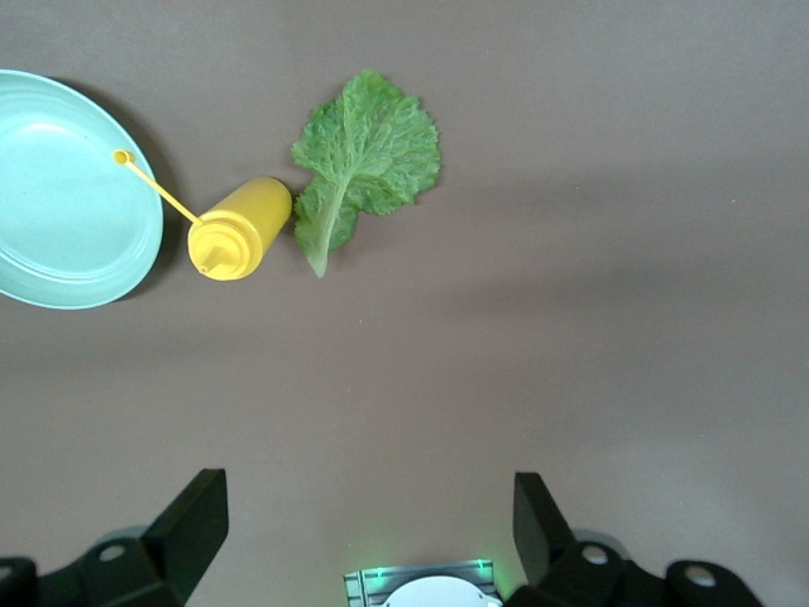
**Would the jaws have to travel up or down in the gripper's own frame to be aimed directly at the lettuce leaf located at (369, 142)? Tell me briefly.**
Shift up.

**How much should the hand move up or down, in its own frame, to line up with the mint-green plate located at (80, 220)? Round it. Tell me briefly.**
You'd move 10 centimeters up.

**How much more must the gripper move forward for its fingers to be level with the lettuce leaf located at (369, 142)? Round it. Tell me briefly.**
The lettuce leaf located at (369, 142): 27 centimeters.

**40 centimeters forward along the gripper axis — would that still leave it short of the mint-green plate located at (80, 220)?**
nope

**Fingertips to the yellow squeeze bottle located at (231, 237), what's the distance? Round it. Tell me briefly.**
Around 20 centimeters, I'd say.

